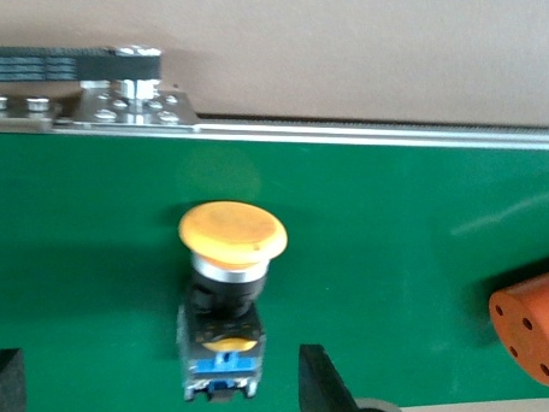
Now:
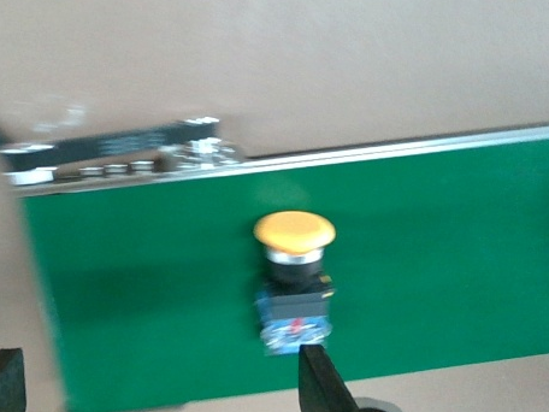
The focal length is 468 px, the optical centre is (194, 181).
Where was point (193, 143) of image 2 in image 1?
[123, 83]
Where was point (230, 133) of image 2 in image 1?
[178, 76]
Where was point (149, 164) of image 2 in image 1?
[47, 104]
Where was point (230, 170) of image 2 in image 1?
[164, 131]
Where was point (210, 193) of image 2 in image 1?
[132, 161]
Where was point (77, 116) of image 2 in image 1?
out of view
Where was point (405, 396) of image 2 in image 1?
out of view
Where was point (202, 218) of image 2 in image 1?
[117, 195]
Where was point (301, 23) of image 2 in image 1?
out of view
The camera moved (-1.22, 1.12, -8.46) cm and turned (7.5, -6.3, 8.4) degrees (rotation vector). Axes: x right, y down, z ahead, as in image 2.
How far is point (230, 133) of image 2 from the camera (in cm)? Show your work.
Same point in image 1: (178, 76)
Lens distortion: small
With the camera's turn undone = (178, 76) rotated by (-7.5, 6.3, -8.4) degrees = (219, 138)
Disparity in x = 219 - 230 = -11 px
Pixels from centre = 219 - 194 = 25 px
Depth = (focal length * move right - pixels from centre * move ahead) / disparity = (468 * (-1.22) - 25 * (-8.46)) / (-11) = (-570.96 - (-211.5)) / (-11) = -359.46 / (-11) = 32.7 cm
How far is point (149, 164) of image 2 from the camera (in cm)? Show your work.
Same point in image 1: (47, 104)
Lens distortion: small
With the camera's turn undone = (47, 104) rotated by (-7.5, 6.3, -8.4) degrees = (98, 185)
Disparity in x = 98 - 149 = -51 px
Pixels from centre = 98 - 194 = -96 px
Depth = (focal length * move right - pixels from centre * move ahead) / disparity = (468 * (-1.22) - (-96) * (-8.46)) / (-51) = (-570.96 - 812.16) / (-51) = -1383.12 / (-51) = 27.1 cm
